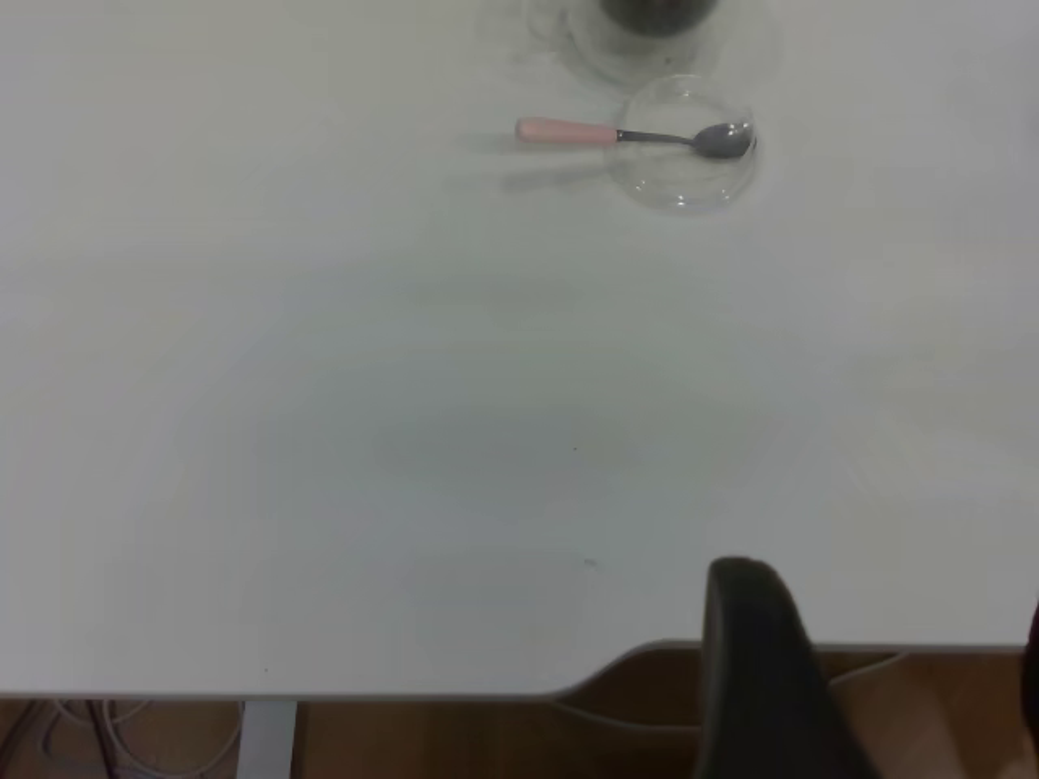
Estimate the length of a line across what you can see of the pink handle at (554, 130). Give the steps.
Real size ≈ 5.8 cm
Edge pixels: (515, 129), (615, 133)
Size in the image = √((615 − 515)² + (133 − 129)²) = 100 px
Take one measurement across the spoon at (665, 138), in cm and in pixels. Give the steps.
Real size ≈ 13.5 cm
Edge pixels: (516, 134), (750, 141)
Size in the image = √((750 − 516)² + (141 − 134)²) = 234 px
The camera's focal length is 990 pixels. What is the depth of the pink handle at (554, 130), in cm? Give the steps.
Distance from the camera = focal length × real size ÷ size in the image = 990 × 5.8 ÷ 100 = 57.4 cm
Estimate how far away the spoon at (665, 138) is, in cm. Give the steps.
Distance from the camera = focal length × real size ÷ size in the image = 990 × 13.5 ÷ 234 = 57.1 cm
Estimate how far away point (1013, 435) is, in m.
0.51
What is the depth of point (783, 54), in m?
0.61
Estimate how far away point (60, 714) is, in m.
1.21
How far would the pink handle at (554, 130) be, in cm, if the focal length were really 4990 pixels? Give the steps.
Distance from the camera = focal length × real size ÷ size in the image = 4990 × 5.8 ÷ 100 = 289.4 cm
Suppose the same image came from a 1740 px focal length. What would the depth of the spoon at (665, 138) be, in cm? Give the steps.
Distance from the camera = focal length × real size ÷ size in the image = 1740 × 13.5 ÷ 234 = 100.4 cm
